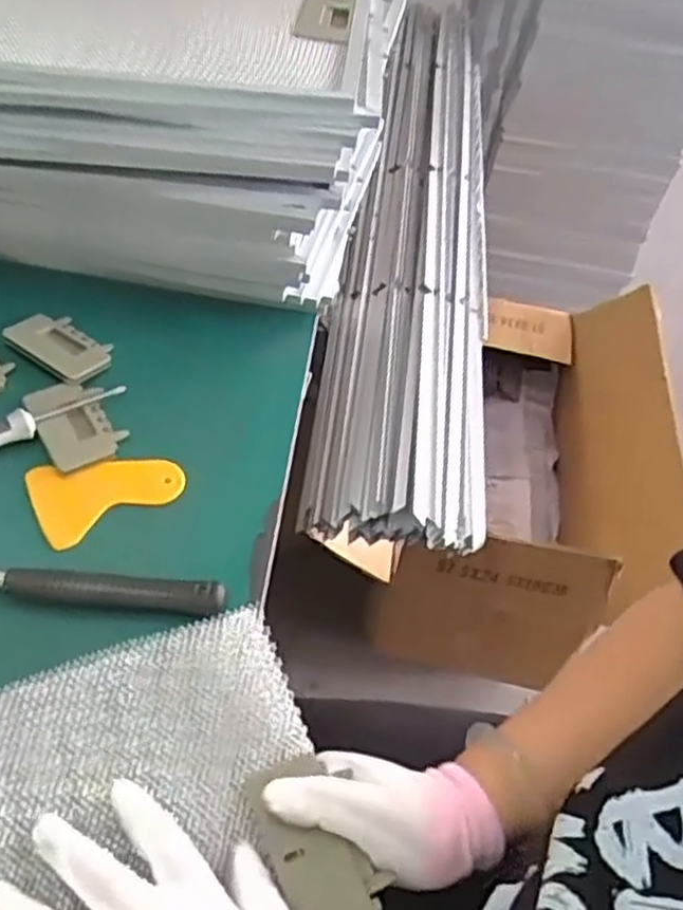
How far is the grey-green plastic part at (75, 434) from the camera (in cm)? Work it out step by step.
Edges: (36, 433), (127, 433)
Real span ≈ 6.8 cm
Apparent span = 127 − 36 = 91 px
Focal length ≈ 780 px
Distance from the camera = focal length × real span / apparent span = 780 × 6.8 / 91 = 58.3 cm
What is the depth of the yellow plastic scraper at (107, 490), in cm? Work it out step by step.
Edges: (33, 514), (179, 466)
Real span ≈ 10.8 cm
Apparent span = √((179 − 33)² + (514 − 466)²) = 154 px
Distance from the camera = focal length × real span / apparent span = 780 × 10.8 / 154 = 54.7 cm
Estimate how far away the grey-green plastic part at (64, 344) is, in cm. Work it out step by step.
Edges: (20, 321), (101, 373)
Real span ≈ 7.8 cm
Apparent span = √((101 − 20)² + (373 − 321)²) = 96 px
Distance from the camera = focal length × real span / apparent span = 780 × 7.8 / 96 = 63.4 cm
